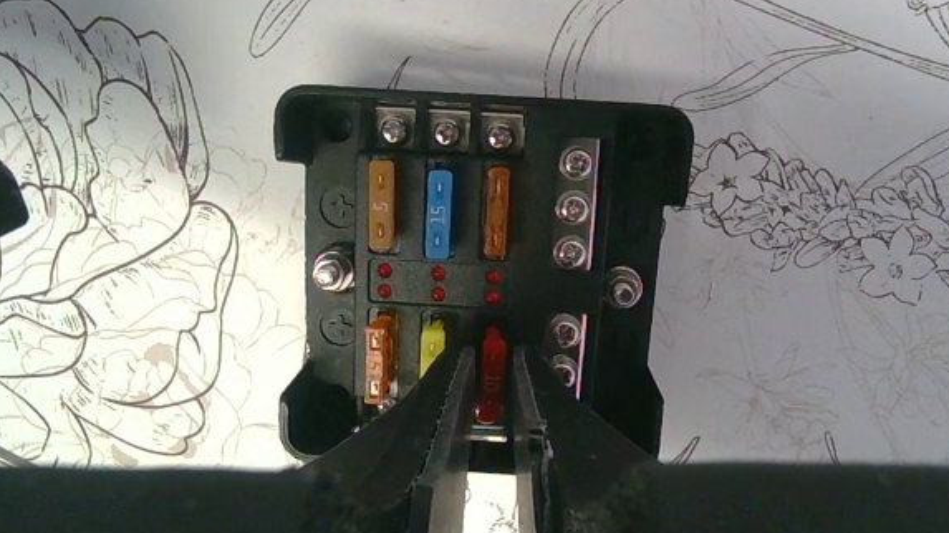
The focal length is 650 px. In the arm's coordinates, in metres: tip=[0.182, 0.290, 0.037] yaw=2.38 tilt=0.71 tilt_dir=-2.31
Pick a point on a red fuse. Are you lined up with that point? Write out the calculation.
Red fuse: at (494, 345)
Going straight down, the gripper lands at: (477, 362)
Offset right in the image ≈ 0.004 m
Offset up in the image ≈ 0.003 m
Image right, in the arm's axes = (cos(yaw), sin(yaw)) = (cos(2.38), sin(2.38)) = (-0.724, 0.690)
Image up, in the arm's axes = (-sin(yaw), cos(yaw)) = (-0.690, -0.724)
Move = offset right * image right + offset up * image up = 0.004 * (-0.724, 0.690) + 0.003 * (-0.690, -0.724) = (-0.005, 0.001) m
Target = tip + move = (0.182, 0.290) + (-0.005, 0.001) = (0.177, 0.291) m
Distance to move = sqrt((-0.005)^2 + 0.001^2) = 0.005 m
Lined up (within 0.02 m)? 0.005 < 0.02, so yes
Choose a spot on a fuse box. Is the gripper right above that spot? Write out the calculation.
Fuse box: at (621, 214)
Going straight down, the gripper lands at: (477, 362)
Offset right in the image ≈ 0.033 m
Offset up in the image ≈ 0.033 m
Image right, in the arm's axes = (cos(yaw), sin(yaw)) = (cos(2.38), sin(2.38)) = (-0.724, 0.690)
Image up, in the arm's axes = (-sin(yaw), cos(yaw)) = (-0.690, -0.724)
Move = offset right * image right + offset up * image up = 0.033 * (-0.724, 0.690) + 0.033 * (-0.690, -0.724) = (-0.047, -0.001) m
Target = tip + move = (0.182, 0.290) + (-0.047, -0.001) = (0.135, 0.289) m
Distance to move = sqrt((-0.047)^2 + (-0.001)^2) = 0.047 m
Lined up (within 0.02 m)? 0.047 >= 0.02, so no
